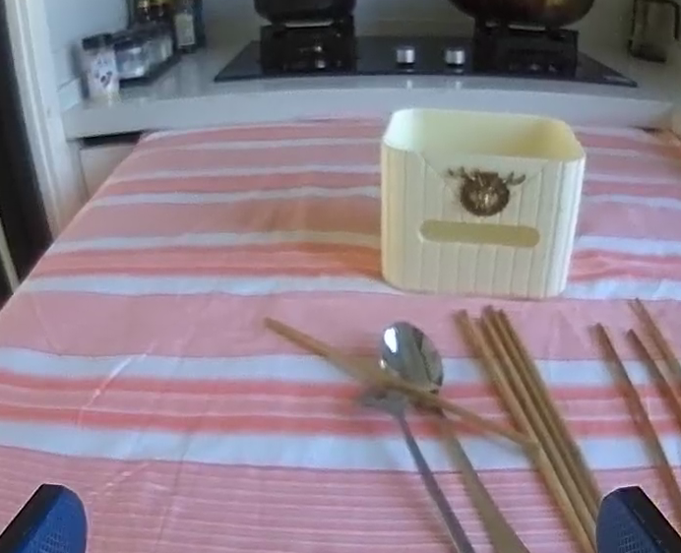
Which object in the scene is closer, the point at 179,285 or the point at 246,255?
the point at 179,285

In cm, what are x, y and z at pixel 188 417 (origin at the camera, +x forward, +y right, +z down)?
(38.7, -10.1, 9.3)

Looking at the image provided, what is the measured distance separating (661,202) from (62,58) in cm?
93.4

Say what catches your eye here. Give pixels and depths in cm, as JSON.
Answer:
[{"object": "cream utensil holder", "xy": [482, 214], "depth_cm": 46.4}, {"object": "pink-striped tablecloth", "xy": [245, 533], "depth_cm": 30.6}, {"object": "steel spoon", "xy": [412, 357], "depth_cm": 41.0}, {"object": "crossed wooden chopstick", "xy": [334, 355], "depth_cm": 43.9}]

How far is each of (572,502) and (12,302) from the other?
0.499 metres

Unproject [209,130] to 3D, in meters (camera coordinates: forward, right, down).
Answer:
(0.926, -0.206, -0.232)

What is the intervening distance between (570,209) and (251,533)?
33.5 cm

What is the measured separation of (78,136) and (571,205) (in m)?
0.812

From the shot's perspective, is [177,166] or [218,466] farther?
[177,166]

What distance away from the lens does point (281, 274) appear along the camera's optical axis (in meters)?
0.538

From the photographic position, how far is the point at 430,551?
0.293 metres

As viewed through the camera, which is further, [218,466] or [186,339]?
[186,339]

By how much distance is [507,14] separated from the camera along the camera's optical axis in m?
1.028

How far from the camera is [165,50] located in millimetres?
1163

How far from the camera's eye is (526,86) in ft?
3.057

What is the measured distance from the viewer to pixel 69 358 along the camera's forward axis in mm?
443

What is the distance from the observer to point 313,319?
18.91 inches

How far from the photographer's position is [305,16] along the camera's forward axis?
1.093m
